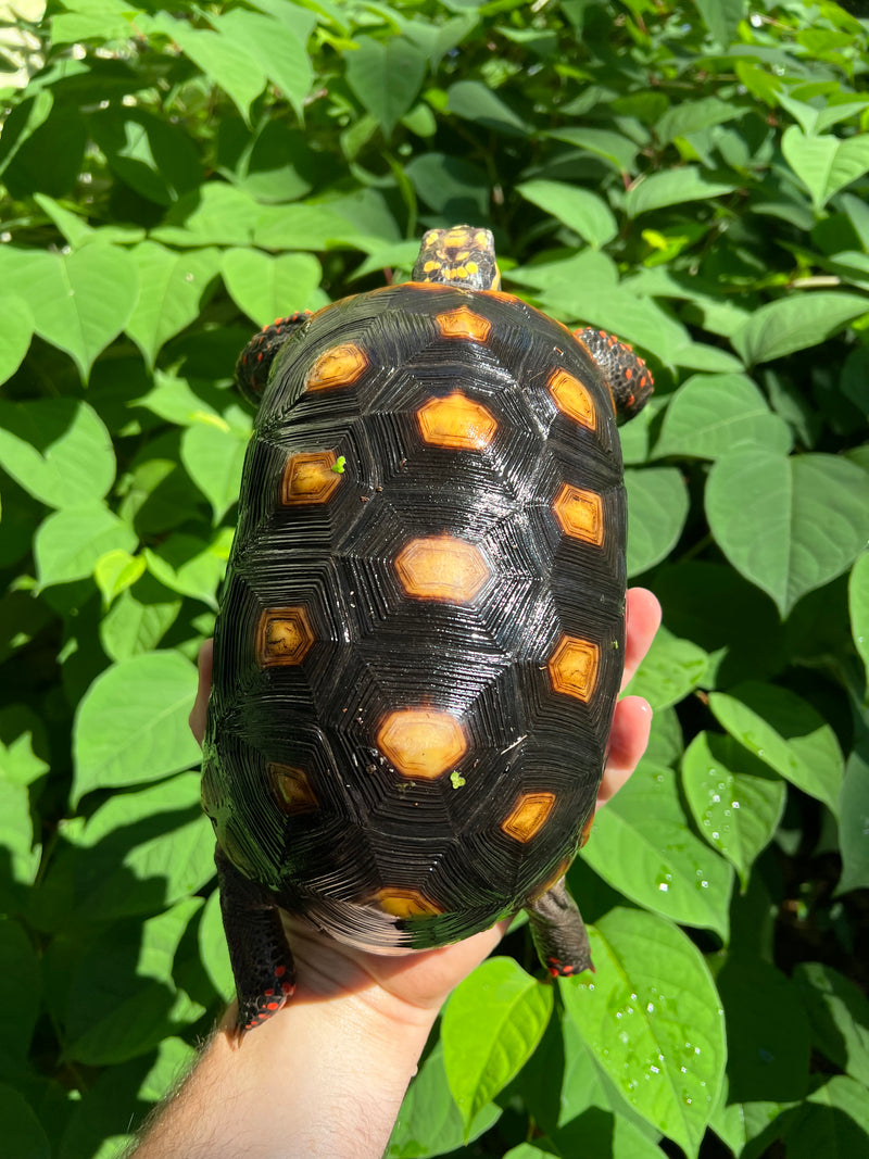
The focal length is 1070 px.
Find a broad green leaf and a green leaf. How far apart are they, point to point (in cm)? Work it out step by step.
Broad green leaf: pixel (658, 853), depth ≈ 43.6 cm
Green leaf: pixel (490, 1032), depth ≈ 40.3 cm
Difference in the image plane ≈ 9.2 cm
Depth difference = 43.6 - 40.3 = 3.3 cm
Distance = √(difference in the image plane² + depth difference²) = √(9.2² + 3.3²) = 9.8 cm
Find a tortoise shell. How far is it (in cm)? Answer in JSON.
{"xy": [417, 620], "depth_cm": 35.4}
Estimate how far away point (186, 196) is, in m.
0.544
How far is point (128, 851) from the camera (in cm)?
45.6
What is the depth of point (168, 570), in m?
0.482
